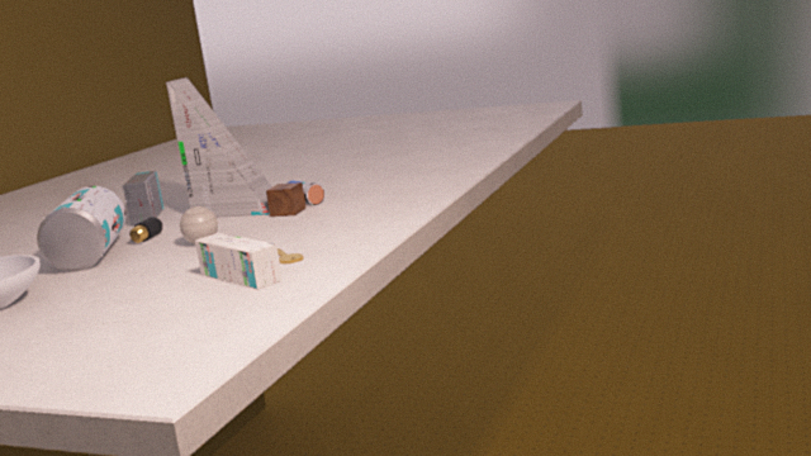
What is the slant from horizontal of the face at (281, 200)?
about 90°
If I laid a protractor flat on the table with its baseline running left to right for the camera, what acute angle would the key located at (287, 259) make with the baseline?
about 64°
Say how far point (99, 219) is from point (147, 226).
about 0.090m
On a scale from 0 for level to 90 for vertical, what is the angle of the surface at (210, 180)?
about 90°
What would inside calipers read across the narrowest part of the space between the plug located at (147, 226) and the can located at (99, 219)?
about 0.011m
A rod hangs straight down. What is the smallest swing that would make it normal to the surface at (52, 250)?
about 90°
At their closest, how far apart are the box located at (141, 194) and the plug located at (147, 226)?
about 0.058m
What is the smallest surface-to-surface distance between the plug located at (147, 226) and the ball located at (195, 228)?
about 0.055m
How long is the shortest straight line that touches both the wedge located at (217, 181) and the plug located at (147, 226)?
about 0.061m
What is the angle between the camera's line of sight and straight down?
about 76°
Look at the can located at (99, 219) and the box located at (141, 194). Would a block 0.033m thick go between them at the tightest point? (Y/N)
Y
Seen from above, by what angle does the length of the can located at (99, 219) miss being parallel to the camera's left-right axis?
about 83°
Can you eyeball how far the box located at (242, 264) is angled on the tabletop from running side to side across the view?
about 46°
